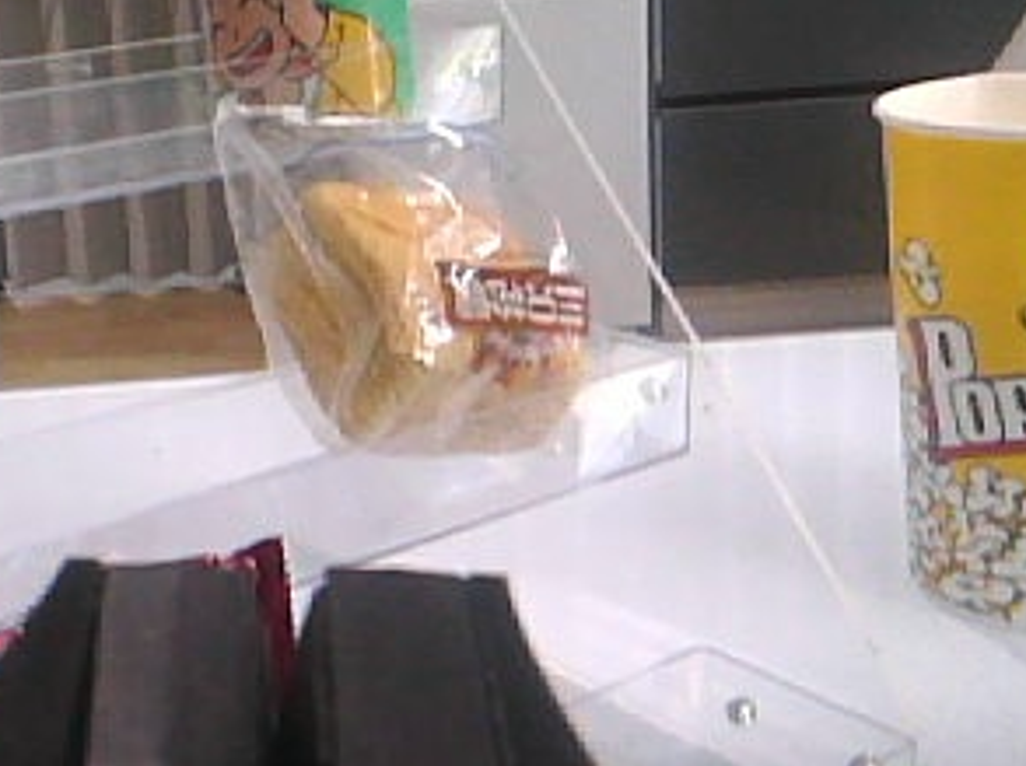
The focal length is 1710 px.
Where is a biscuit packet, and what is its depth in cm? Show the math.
Pixel: (418, 299)
Opposite edges: (248, 274), (586, 302)
Apparent size = √((586 - 248)² + (302 - 274)²) = 339 px
True size ≈ 9.7 cm
Depth = focal length × true size / apparent size = 1710 × 9.7 / 339 = 48.9 cm
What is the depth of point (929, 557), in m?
0.62
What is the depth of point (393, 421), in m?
0.46
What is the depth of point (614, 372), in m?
0.51
